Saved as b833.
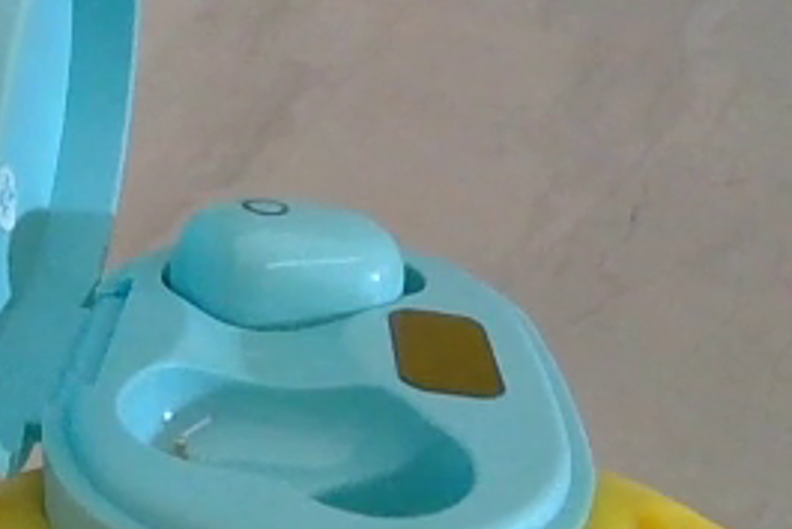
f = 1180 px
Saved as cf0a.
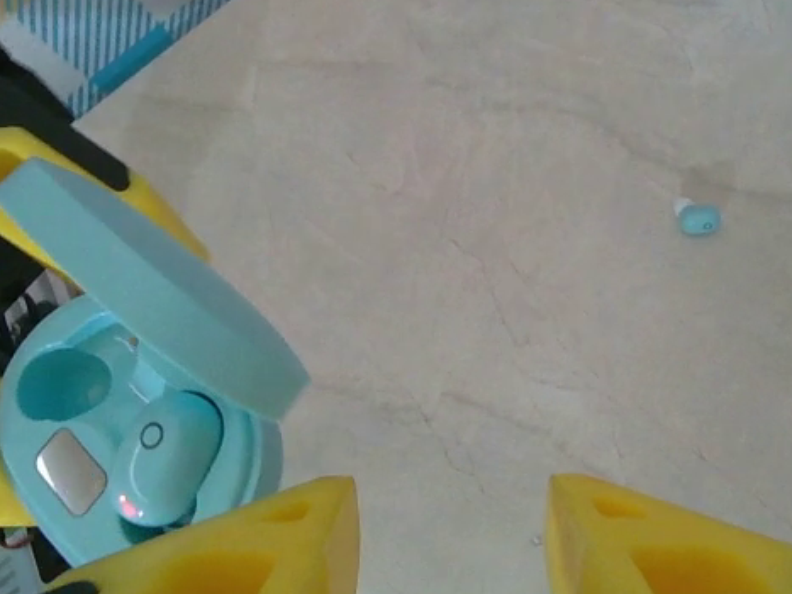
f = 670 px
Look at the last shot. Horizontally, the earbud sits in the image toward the left.
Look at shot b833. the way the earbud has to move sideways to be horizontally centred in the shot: right.
